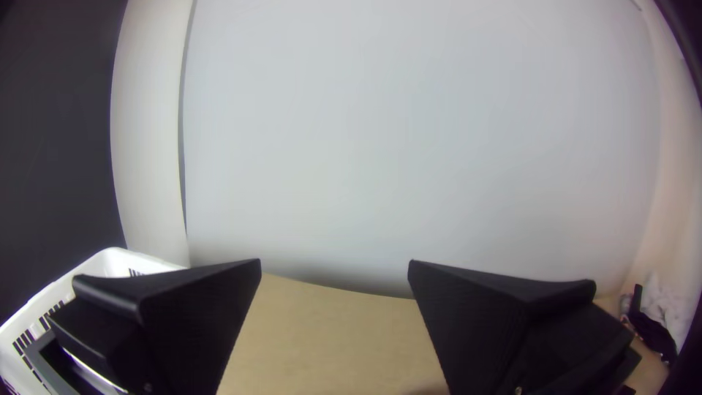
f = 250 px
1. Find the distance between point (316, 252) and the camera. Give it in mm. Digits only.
695
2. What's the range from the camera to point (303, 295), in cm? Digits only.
44.6
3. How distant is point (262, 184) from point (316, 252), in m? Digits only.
0.242
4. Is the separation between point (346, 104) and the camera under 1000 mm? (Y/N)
Y
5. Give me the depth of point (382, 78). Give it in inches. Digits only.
20.7
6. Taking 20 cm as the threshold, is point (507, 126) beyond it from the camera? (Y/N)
Y
